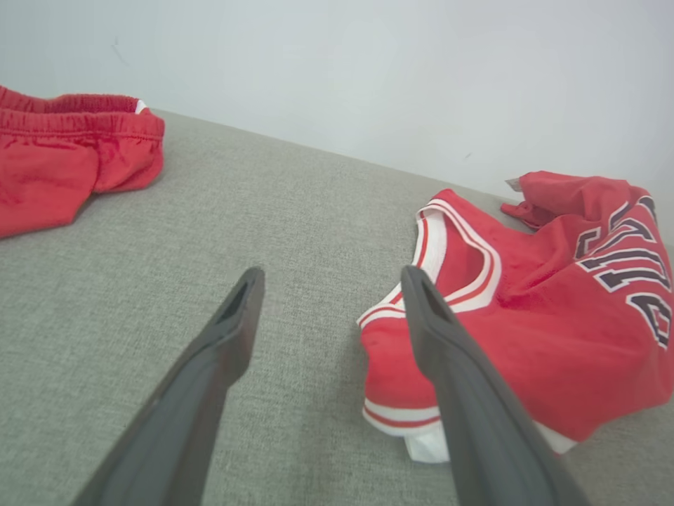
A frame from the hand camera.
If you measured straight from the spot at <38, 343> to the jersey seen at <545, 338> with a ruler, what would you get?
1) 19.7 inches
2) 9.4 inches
2
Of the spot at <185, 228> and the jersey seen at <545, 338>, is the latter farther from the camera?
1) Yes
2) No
2
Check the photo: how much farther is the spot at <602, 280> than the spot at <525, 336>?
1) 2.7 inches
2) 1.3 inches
2
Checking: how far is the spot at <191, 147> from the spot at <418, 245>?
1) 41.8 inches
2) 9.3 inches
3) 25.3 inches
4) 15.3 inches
2
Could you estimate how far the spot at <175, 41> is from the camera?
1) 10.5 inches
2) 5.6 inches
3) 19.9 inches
3
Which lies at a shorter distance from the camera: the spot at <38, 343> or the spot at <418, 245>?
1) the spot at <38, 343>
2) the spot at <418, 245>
1
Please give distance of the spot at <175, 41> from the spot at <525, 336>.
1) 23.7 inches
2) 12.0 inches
1
